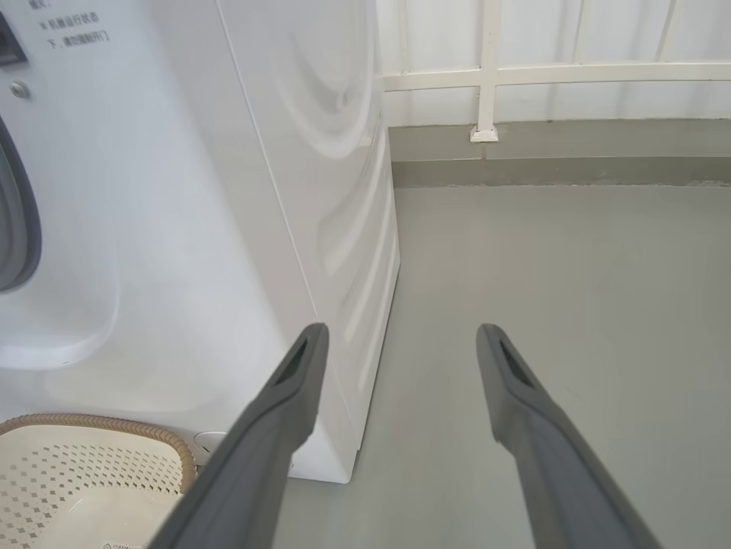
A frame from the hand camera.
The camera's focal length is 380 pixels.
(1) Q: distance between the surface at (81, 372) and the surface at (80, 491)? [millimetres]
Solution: 264 mm
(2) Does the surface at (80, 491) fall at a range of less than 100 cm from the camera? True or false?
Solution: true
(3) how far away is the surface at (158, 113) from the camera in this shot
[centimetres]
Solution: 17.3 cm
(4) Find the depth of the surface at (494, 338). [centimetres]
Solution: 9.5 cm
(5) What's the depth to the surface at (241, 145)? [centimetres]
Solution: 21.0 cm
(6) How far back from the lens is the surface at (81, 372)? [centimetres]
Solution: 35.2 cm
